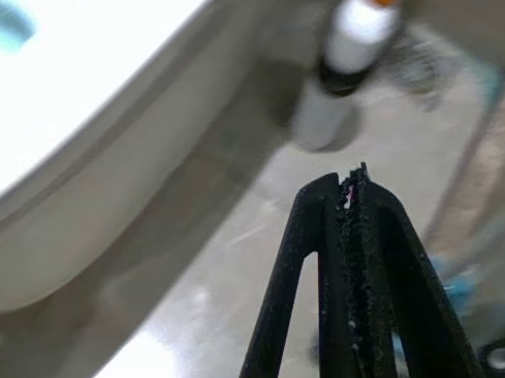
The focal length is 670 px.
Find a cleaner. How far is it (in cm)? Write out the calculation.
Position in the image: (366, 19)
Opposite edges: (324, 42), (371, 68)
Size in the image = √((371 − 324)² + (68 − 42)²) = 54 px
True size ≈ 5.5 cm
Distance = focal length × true size / size in the image = 670 × 5.5 / 54 = 68.2 cm
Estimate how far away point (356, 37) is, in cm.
64.9
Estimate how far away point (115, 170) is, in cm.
64.9
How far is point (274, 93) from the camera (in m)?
0.87
